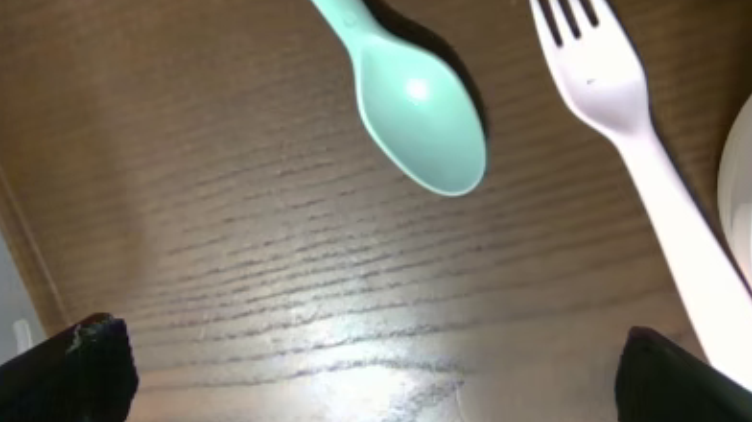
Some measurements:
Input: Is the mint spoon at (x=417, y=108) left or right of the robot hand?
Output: right
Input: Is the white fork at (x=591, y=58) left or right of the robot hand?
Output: right
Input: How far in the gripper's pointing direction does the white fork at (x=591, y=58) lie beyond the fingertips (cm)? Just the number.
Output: 11.6
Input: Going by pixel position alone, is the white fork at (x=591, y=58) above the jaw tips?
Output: yes
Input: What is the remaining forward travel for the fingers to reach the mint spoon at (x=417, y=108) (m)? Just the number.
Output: 0.112
